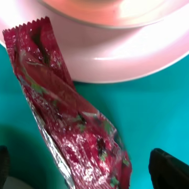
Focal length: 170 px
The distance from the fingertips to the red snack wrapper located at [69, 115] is 2.3 centimetres.
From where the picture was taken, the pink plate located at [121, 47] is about 12.1 centimetres away.
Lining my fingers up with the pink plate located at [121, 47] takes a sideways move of 3.0 centimetres to the right.
